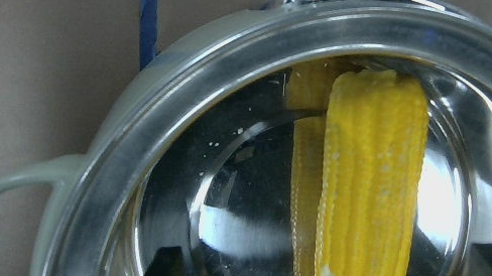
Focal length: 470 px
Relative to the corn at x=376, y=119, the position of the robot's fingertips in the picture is lower.
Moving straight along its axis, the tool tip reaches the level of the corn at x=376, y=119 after 2 inches.
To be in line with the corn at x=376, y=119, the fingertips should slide 1 inch right.
